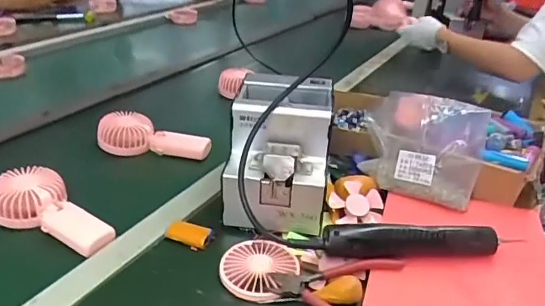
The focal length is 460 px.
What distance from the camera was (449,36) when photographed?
41.31 inches

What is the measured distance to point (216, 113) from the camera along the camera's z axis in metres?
0.94

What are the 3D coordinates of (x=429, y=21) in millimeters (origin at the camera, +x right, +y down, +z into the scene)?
(393, -330, 1160)

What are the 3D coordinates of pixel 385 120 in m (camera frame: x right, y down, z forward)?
(0.171, -0.050, 0.701)

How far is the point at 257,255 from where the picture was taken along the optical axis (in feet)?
1.71

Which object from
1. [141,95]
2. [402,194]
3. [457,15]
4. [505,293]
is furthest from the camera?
[457,15]

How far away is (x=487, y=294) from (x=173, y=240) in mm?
352

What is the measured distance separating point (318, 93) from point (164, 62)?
3.284 ft

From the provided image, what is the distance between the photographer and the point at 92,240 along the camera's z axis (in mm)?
541

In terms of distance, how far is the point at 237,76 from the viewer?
932 mm

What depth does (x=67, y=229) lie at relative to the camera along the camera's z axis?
550 millimetres

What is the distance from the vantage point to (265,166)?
1.828ft

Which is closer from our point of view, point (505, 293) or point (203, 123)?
point (505, 293)

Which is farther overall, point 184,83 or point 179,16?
point 179,16

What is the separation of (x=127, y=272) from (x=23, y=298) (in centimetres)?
10.7

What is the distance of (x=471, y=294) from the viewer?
483 mm

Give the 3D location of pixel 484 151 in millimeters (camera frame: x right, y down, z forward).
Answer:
(289, -2, 630)

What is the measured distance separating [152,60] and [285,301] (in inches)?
45.88

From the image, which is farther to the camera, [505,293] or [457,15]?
[457,15]

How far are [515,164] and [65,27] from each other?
1.32 m

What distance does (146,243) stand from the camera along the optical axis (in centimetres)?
54.7

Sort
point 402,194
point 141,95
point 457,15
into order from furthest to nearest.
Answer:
1. point 457,15
2. point 141,95
3. point 402,194

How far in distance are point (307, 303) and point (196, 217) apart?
0.18m
